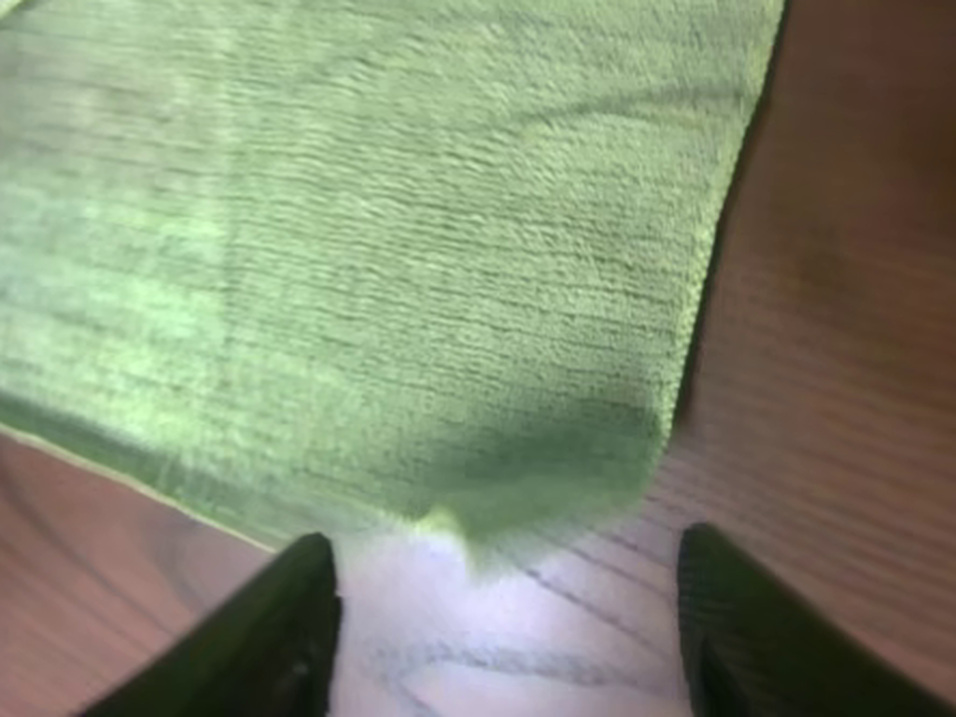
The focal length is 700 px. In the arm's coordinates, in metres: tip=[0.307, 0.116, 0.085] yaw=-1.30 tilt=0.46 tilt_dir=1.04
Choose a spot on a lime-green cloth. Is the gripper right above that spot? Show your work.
Lime-green cloth: pixel (311, 177)
Spot straight below the gripper: (614, 421)
Gap right in the image: about -0.089 m
Gap up in the image: about 0.066 m
Image right, in the arm's axes = (cos(yaw), sin(yaw)) = (cos(-1.30), sin(-1.30)) = (0.267, -0.964)
Image up, in the arm's axes = (-sin(yaw), cos(yaw)) = (0.964, 0.267)
Move = gap right * image right + gap up * image up = -0.089 * (0.267, -0.964) + 0.066 * (0.964, 0.267) = (0.040, 0.103) m
Target = tip + move = (0.307, 0.116) + (0.040, 0.103) = (0.347, 0.219) m
Distance to move = sqrt(0.040^2 + 0.103^2) = 0.110 m
Lined up (within 0.02 m)? 0.110 >= 0.02, so no
